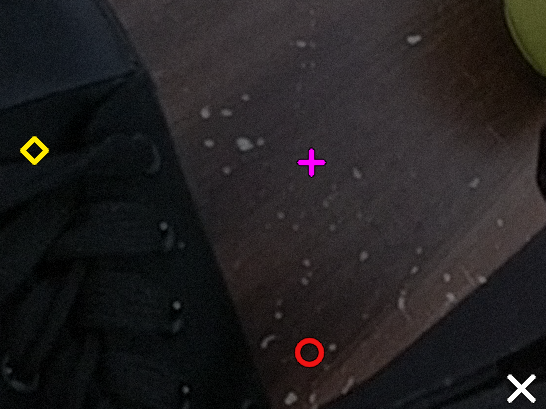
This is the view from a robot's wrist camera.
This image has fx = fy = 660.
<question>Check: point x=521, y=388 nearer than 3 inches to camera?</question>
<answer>no</answer>
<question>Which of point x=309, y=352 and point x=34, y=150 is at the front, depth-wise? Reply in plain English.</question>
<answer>When point x=309, y=352 and point x=34, y=150 are compared by distance to the camera, the closer is point x=34, y=150.</answer>
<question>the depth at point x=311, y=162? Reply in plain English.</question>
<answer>Seen from the camera, point x=311, y=162 lies at a depth of 8.6 inches.</answer>
